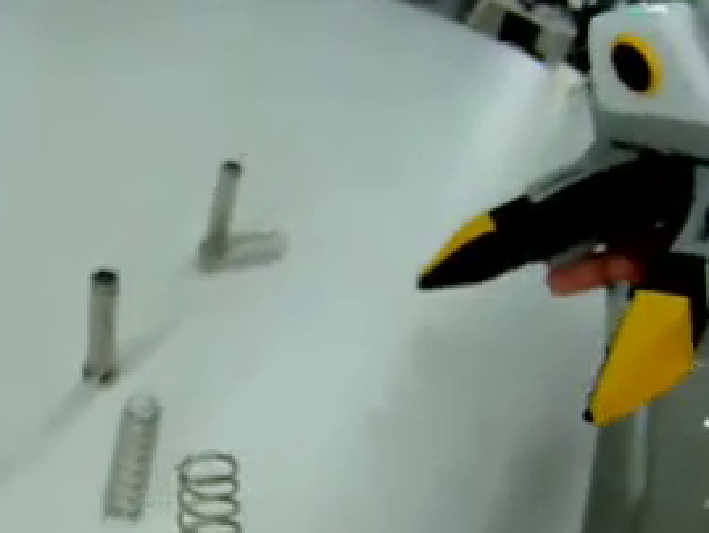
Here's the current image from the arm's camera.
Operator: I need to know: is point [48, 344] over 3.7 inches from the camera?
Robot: yes
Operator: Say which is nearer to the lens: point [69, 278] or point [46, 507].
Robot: point [46, 507]
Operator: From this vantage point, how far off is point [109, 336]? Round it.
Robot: roughly 8 inches
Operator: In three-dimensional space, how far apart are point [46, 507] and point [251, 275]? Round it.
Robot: roughly 7 inches
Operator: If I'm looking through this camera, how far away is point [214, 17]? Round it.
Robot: roughly 32 inches
